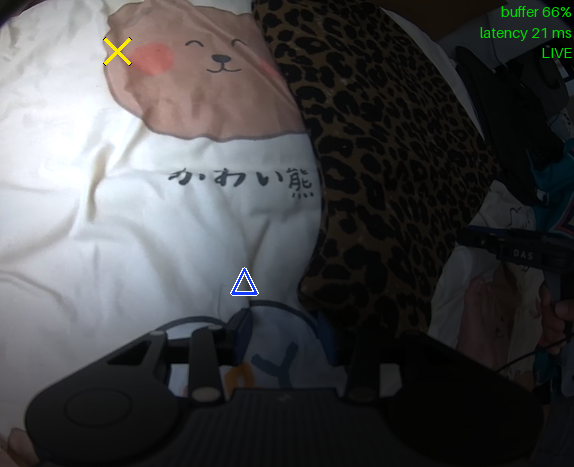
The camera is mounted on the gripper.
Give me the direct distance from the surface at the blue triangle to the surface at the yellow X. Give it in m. My estimate is 0.221 metres.
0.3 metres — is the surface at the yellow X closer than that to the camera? yes
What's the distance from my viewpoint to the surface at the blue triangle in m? The depth is 0.173 metres.
